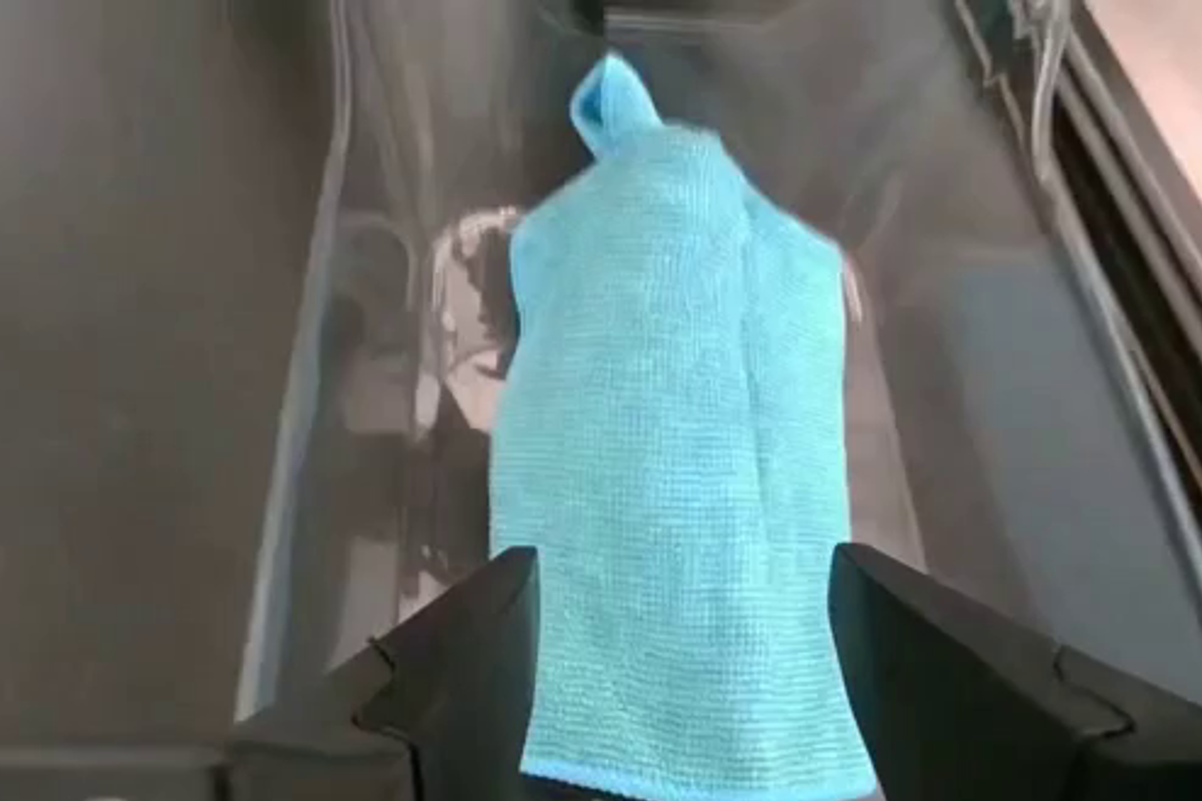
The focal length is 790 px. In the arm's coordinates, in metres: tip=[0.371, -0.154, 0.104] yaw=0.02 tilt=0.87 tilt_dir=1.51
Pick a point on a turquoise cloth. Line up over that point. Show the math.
Turquoise cloth: pixel (670, 451)
Where the gripper would land: (624, 682)
Gap right in the image ≈ 0.010 m
Gap up in the image ≈ 0.048 m
Image right, in the arm's axes = (cos(yaw), sin(yaw)) = (cos(0.02), sin(0.02)) = (1.000, 0.020)
Image up, in the arm's axes = (-sin(yaw), cos(yaw)) = (-0.020, 1.000)
Move = gap right × image right + gap up × image up = 0.010 × (1.000, 0.020) + 0.048 × (-0.020, 1.000) = (0.009, 0.048) m
New position = tip + move = (0.371, -0.154) + (0.009, 0.048) = (0.380, -0.106) m
Distance to move = √(0.009² + 0.048²) = 0.049 m
Lined up before moving (within 0.02 m)? 0.049 ≥ 0.02, so no
